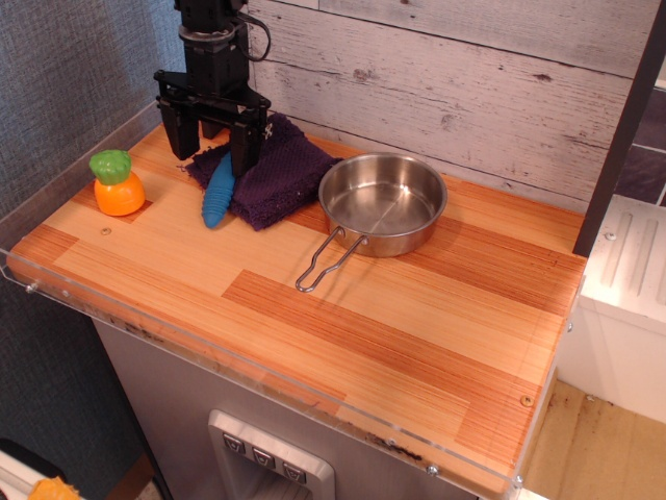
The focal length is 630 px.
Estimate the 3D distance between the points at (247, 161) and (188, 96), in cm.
7.5
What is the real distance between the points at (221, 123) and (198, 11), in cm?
8.6
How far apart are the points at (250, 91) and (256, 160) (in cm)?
5.9
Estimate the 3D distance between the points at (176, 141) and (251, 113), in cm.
7.5
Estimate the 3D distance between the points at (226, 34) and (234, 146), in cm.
8.2
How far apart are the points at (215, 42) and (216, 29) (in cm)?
0.9
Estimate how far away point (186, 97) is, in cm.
50.8
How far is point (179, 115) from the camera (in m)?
0.50
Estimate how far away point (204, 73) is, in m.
0.46
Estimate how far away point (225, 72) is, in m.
0.47
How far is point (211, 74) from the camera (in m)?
0.46
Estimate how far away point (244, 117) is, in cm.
47.7
